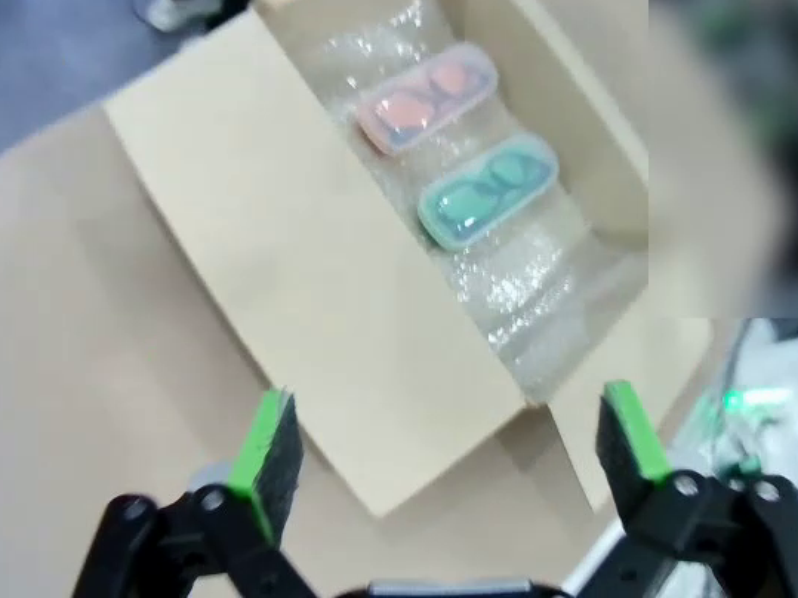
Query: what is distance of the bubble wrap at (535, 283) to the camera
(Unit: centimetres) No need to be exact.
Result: 50 cm
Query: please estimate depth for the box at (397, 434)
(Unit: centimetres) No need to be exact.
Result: 34 cm
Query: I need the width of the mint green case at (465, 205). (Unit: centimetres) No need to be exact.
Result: 7 cm
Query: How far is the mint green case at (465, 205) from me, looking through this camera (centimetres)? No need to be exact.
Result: 48 cm
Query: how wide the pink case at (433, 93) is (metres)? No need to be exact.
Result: 0.06 m
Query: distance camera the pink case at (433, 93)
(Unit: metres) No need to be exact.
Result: 0.49 m
